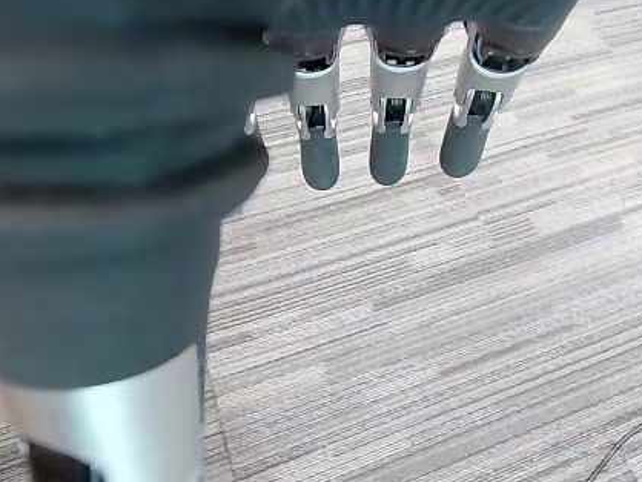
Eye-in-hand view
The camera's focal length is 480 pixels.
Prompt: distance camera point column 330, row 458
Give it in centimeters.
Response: 49.6

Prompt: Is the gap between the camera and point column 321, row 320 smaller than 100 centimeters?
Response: Yep.

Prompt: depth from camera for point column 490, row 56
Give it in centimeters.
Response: 13.4

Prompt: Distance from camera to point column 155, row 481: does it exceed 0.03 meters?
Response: Yep.

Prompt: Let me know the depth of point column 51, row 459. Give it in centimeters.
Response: 6.2

